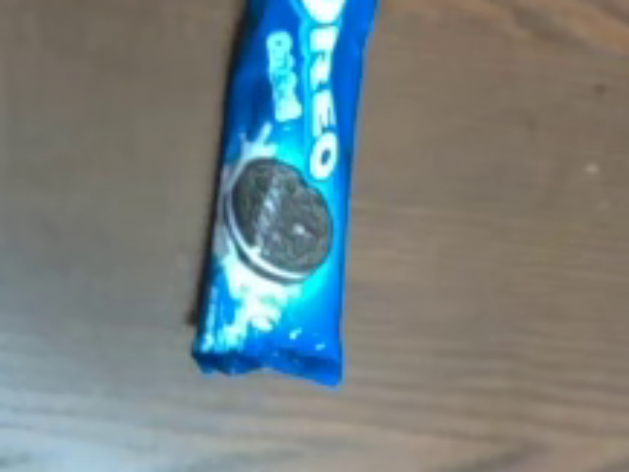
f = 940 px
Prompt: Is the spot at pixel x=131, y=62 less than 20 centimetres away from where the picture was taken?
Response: no

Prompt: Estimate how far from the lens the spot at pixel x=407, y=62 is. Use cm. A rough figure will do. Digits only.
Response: 38

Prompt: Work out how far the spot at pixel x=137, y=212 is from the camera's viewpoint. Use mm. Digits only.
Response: 356

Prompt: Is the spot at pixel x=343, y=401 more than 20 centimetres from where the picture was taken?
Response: yes

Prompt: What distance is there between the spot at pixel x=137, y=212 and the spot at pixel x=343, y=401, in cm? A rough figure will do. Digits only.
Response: 12

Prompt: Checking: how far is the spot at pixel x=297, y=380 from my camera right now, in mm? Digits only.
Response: 386

